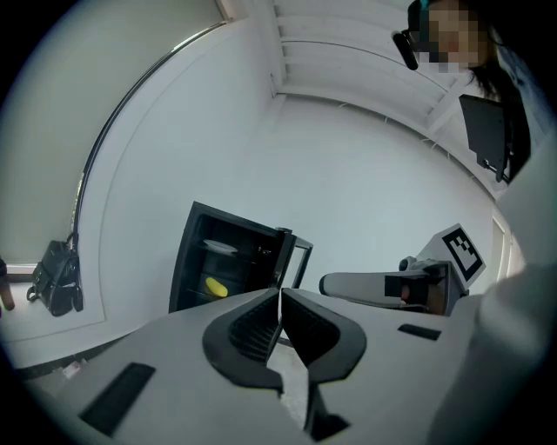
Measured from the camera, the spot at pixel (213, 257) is 0.72 m away.
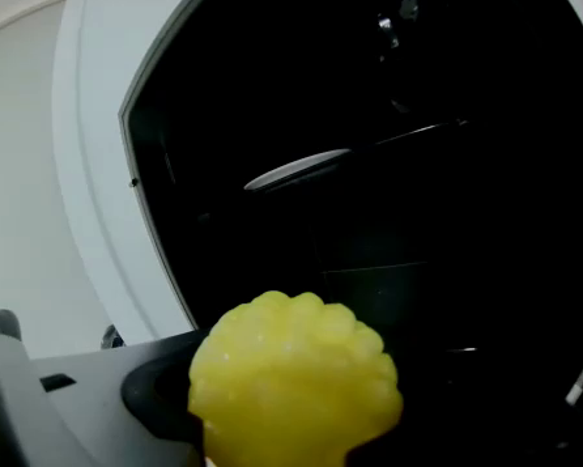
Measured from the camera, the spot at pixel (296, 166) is 0.24 m away.
